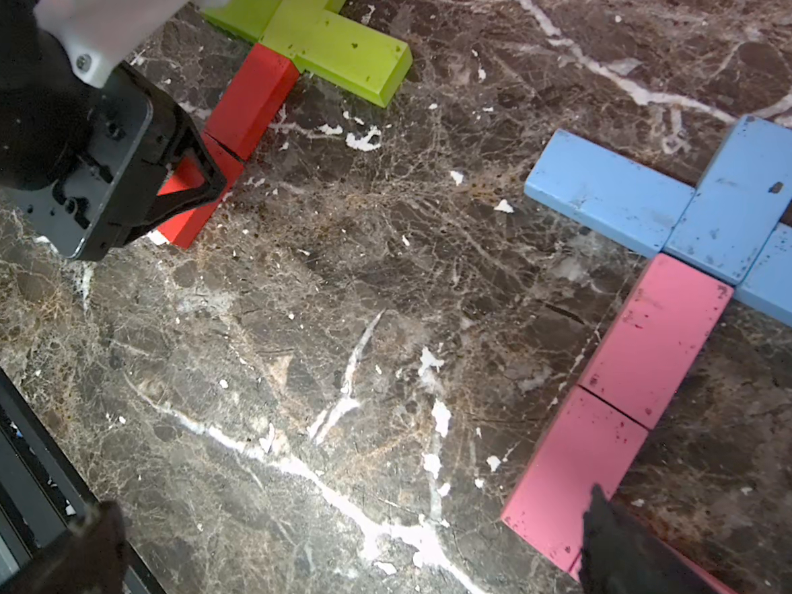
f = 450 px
Work out how far left or right the light blue crossbar seen at (745, 200) is from the claw.
Options: left by 155 mm | right by 155 mm
Answer:
right by 155 mm
What is the distance between the camera and the light blue crossbar seen at (745, 200)?
Options: 88 mm | 179 mm
Answer:
179 mm
